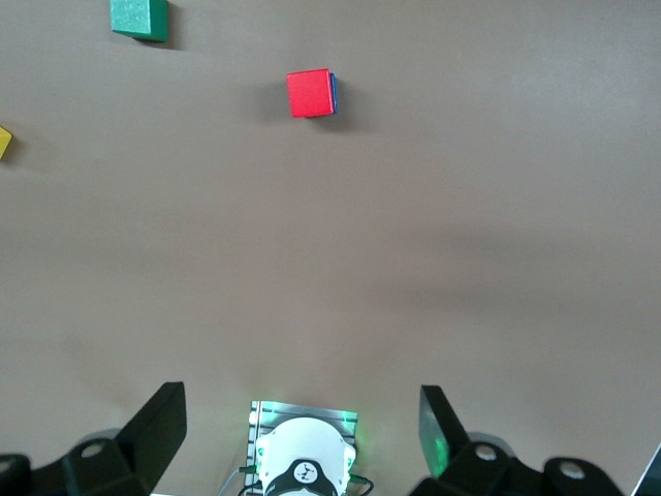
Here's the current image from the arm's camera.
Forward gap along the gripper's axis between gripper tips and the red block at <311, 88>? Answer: Approx. 331 millimetres
